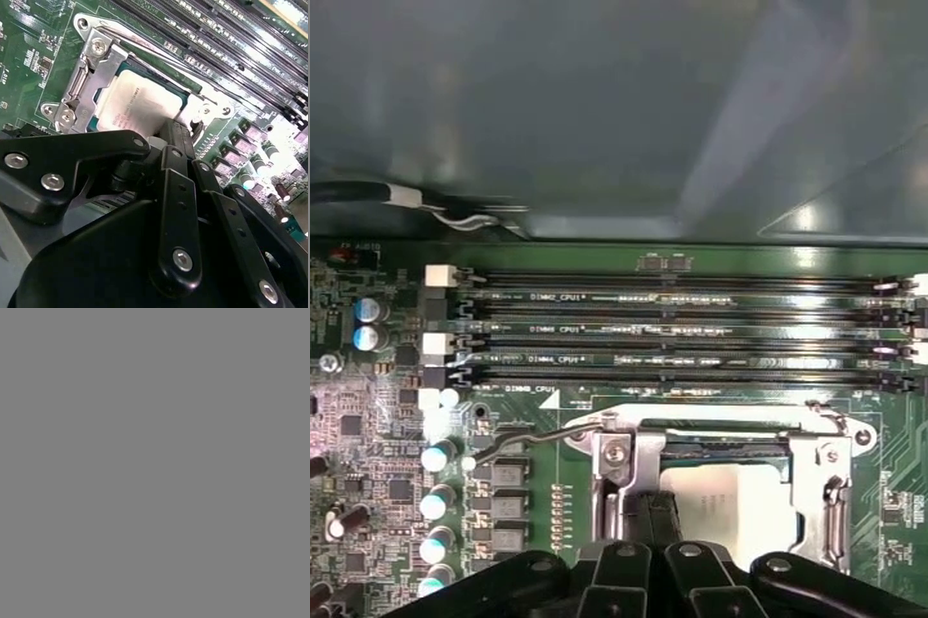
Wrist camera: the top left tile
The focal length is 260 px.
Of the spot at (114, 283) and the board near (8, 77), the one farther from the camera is the board near (8, 77).
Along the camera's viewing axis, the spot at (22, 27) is 13.4 cm out.
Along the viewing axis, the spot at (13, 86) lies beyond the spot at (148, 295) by 9.0 cm.
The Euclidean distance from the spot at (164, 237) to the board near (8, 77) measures 13.6 cm.
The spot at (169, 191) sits 8.8 cm from the camera.
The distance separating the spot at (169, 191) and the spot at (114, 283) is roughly 3.6 cm.
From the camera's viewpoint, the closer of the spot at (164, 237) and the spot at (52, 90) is the spot at (164, 237).
